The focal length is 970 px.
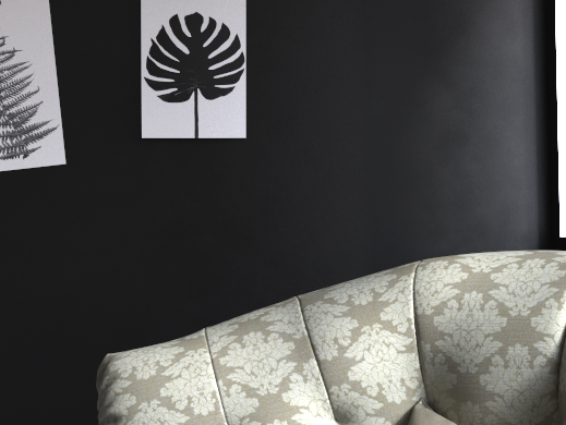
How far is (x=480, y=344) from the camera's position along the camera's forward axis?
1876 millimetres

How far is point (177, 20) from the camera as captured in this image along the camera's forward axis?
12.3 feet

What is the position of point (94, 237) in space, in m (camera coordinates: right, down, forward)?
(-0.73, 0.10, 3.75)

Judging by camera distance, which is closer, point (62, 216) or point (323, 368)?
point (323, 368)

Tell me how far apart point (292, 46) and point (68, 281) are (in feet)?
4.15

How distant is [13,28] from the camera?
3715 mm

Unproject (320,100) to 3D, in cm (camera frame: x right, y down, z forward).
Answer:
(15, -44, 383)

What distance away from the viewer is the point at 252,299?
381 cm

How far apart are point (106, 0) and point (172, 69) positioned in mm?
361

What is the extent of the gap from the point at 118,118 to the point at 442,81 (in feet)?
4.21

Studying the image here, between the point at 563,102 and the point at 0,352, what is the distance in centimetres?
240

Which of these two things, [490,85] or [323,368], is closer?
[323,368]

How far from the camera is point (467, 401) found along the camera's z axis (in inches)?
73.8

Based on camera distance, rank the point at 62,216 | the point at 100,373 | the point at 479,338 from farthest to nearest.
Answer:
the point at 62,216 → the point at 100,373 → the point at 479,338

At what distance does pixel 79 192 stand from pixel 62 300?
1.38ft

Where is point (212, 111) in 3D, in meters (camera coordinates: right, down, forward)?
(-0.27, -0.39, 3.77)

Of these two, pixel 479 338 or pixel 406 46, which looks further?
pixel 406 46

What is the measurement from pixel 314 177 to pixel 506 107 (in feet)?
2.71

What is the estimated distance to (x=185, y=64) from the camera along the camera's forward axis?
376cm

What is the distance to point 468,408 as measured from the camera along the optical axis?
187 cm

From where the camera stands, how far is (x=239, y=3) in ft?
12.4

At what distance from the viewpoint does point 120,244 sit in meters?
3.76

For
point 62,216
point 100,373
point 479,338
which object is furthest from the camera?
point 62,216
